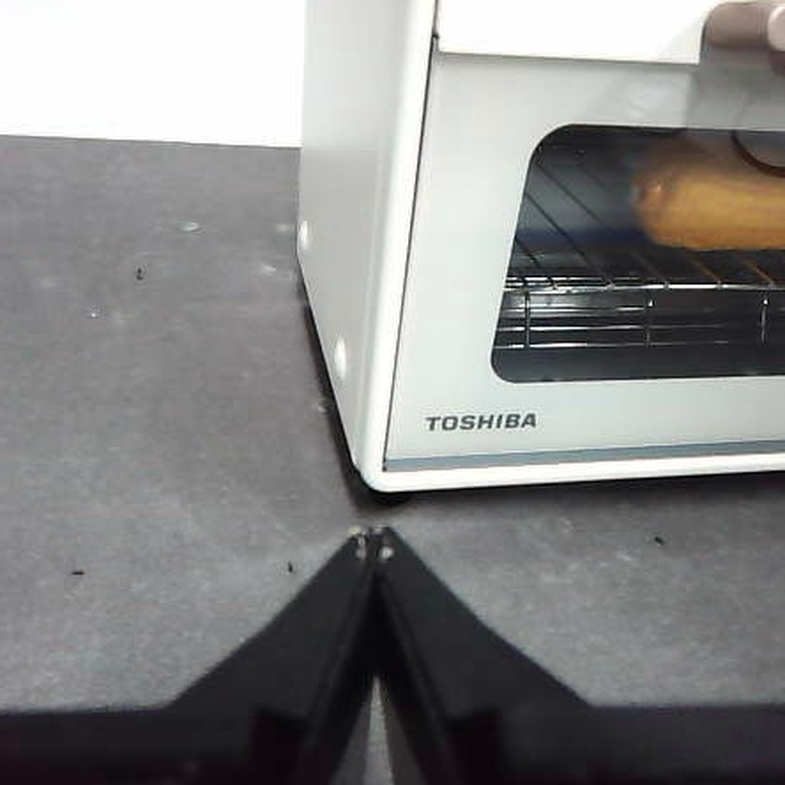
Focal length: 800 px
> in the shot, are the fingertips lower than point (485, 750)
No.
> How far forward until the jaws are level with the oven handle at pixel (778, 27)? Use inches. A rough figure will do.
Roughly 4 inches.
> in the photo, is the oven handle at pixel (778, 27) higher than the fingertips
Yes.
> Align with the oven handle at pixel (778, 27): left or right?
Looks like right.
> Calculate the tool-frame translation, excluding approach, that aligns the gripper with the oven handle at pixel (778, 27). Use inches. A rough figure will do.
Move the gripper 4 inches to the right and 3 inches up.
